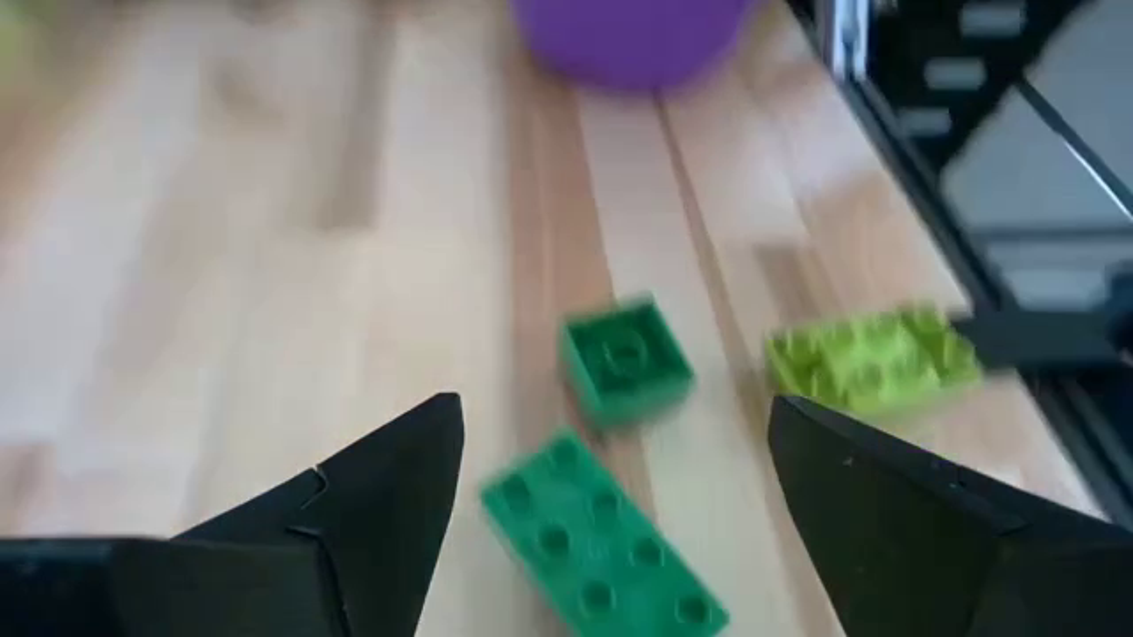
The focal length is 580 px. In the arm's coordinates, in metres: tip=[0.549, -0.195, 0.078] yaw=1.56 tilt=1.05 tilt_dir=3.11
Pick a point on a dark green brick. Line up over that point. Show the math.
Dark green brick: at (599, 542)
Going straight down, the gripper lands at: (604, 520)
Error right in the image ≈ -0.001 m
Error up in the image ≈ -0.005 m
Image right, in the arm's axes = (cos(yaw), sin(yaw)) = (cos(1.56), sin(1.56)) = (0.011, 1.000)
Image up, in the arm's axes = (-sin(yaw), cos(yaw)) = (-1.000, 0.011)
Move = error right × image right + error up × image up = -0.001 × (0.011, 1.000) + (-0.005) × (-1.000, 0.011) = (0.005, -0.001) m
Target = tip + move = (0.549, -0.195) + (0.005, -0.001) = (0.554, -0.196) m
Length of the move = √(0.005² + (-0.001)²) = 0.005 m
Lined up already (within 0.02 m)? 0.005 < 0.02, so yes
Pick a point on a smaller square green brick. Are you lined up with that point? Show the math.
Smaller square green brick: at (624, 360)
Going straight down, the gripper lands at: (604, 520)
Error right in the image ≈ 0.008 m
Error up in the image ≈ 0.051 m
Image right, in the arm's axes = (cos(yaw), sin(yaw)) = (cos(1.56), sin(1.56)) = (0.011, 1.000)
Image up, in the arm's axes = (-sin(yaw), cos(yaw)) = (-1.000, 0.011)
Move = error right × image right + error up × image up = 0.008 × (0.011, 1.000) + 0.051 × (-1.000, 0.011) = (-0.051, 0.009) m
Target = tip + move = (0.549, -0.195) + (-0.051, 0.009) = (0.498, -0.186) m
Length of the move = √((-0.051)² + 0.009²) = 0.052 m
Lined up (within 0.02 m)? 0.052 ≥ 0.02, so no
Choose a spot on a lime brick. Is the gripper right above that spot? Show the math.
Lime brick: at (871, 354)
Going straight down, the gripper lands at: (604, 520)
Error right in the image ≈ 0.088 m
Error up in the image ≈ 0.055 m
Image right, in the arm's axes = (cos(yaw), sin(yaw)) = (cos(1.56), sin(1.56)) = (0.011, 1.000)
Image up, in the arm's axes = (-sin(yaw), cos(yaw)) = (-1.000, 0.011)
Move = error right × image right + error up × image up = 0.088 × (0.011, 1.000) + 0.055 × (-1.000, 0.011) = (-0.054, 0.089) m
Target = tip + move = (0.549, -0.195) + (-0.054, 0.089) = (0.495, -0.106) m
Length of the move = √((-0.054)² + 0.089²) = 0.104 m
Lined up (within 0.02 m)? 0.104 ≥ 0.02, so no
